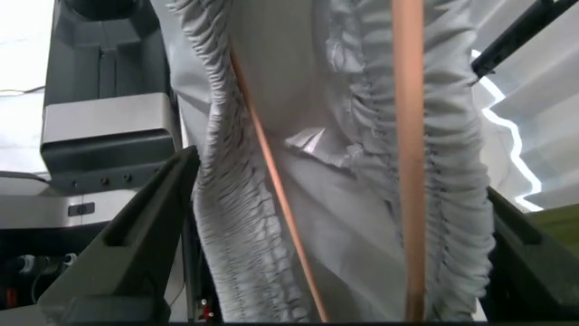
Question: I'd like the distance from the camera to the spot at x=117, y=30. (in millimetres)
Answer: 387

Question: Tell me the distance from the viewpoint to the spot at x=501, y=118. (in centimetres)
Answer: 131.5

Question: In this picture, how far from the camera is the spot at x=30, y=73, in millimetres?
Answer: 1092

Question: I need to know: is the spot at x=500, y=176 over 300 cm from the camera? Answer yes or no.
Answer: No

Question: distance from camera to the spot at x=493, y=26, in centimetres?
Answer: 132.4

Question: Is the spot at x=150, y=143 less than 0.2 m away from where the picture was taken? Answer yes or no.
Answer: No

